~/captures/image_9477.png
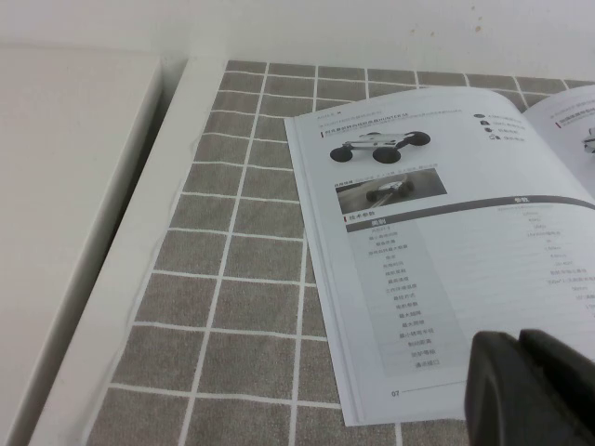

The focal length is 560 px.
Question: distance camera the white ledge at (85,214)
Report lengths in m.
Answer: 0.388

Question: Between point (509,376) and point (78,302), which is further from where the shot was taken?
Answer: point (78,302)

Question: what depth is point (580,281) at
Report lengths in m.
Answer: 0.343

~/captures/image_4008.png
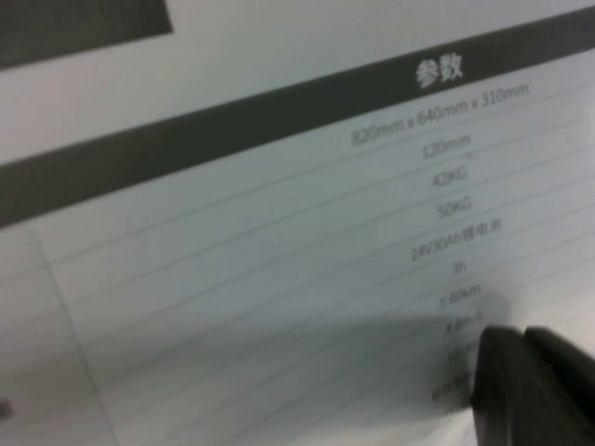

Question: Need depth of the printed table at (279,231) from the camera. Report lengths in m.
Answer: 0.096

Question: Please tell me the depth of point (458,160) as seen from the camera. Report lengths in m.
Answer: 0.108

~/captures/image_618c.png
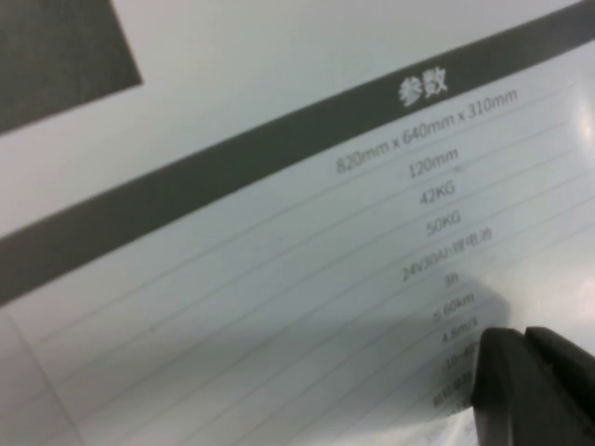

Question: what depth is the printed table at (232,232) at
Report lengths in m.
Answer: 0.092

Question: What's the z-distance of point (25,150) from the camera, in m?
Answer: 0.076

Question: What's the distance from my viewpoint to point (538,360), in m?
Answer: 0.095

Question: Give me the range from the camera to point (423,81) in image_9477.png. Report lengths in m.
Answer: 0.563

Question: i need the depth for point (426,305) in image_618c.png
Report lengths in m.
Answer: 0.114

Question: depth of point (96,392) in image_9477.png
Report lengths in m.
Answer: 0.283

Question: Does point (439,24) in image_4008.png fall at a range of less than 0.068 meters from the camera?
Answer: No

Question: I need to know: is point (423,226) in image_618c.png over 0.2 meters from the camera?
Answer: No

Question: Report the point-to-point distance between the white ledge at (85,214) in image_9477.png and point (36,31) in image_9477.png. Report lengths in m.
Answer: 0.284

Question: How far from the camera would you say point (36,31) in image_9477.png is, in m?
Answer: 0.567

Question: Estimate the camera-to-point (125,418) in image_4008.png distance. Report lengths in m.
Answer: 0.092

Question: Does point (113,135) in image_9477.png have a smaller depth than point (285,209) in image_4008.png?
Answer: No

